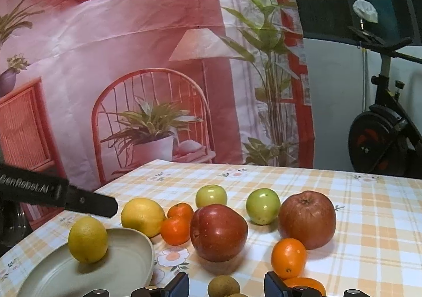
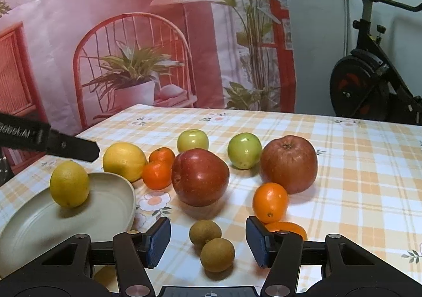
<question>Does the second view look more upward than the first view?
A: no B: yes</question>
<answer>A</answer>
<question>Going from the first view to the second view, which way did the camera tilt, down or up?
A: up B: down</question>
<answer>B</answer>
